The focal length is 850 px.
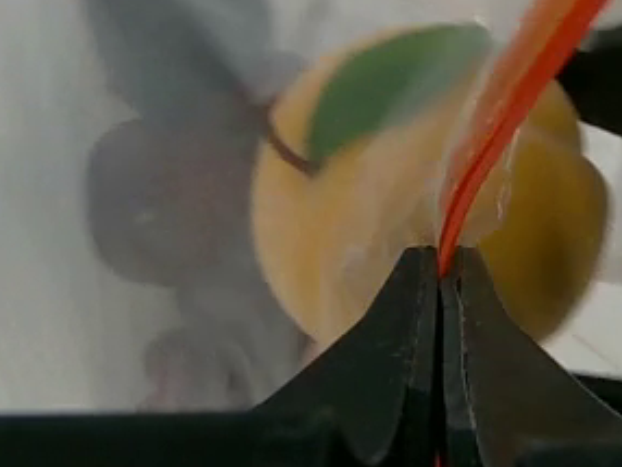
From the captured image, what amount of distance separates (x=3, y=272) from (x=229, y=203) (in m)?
0.081

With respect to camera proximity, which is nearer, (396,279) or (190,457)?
(190,457)

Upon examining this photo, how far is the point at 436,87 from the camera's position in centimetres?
16.7

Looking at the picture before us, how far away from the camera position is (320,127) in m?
0.180

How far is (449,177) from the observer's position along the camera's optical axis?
0.145 meters

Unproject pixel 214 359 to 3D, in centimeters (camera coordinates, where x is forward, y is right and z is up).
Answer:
(32.5, -3.4, -4.6)

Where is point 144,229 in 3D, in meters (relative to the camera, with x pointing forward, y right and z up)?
(0.320, -0.059, 0.002)

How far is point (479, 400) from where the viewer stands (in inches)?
3.27

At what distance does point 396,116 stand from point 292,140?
0.027 m

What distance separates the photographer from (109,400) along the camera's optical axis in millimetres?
311

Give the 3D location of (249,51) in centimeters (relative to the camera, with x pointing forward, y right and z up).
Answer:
(33.1, -2.3, 7.1)

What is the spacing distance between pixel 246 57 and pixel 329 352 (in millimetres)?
246

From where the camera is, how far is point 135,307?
317 mm

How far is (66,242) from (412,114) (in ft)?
0.588

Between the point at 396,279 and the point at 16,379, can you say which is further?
the point at 16,379

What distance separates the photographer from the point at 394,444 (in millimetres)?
70

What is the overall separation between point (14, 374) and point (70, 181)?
0.067m

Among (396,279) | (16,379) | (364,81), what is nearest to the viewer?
(396,279)

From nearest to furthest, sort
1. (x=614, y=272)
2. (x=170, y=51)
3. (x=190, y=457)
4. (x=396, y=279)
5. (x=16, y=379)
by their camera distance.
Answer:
1. (x=190, y=457)
2. (x=396, y=279)
3. (x=16, y=379)
4. (x=170, y=51)
5. (x=614, y=272)

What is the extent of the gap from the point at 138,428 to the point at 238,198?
0.296 m

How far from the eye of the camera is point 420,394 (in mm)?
87

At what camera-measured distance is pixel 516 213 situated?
159mm

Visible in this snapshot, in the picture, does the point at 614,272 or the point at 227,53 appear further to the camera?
the point at 614,272
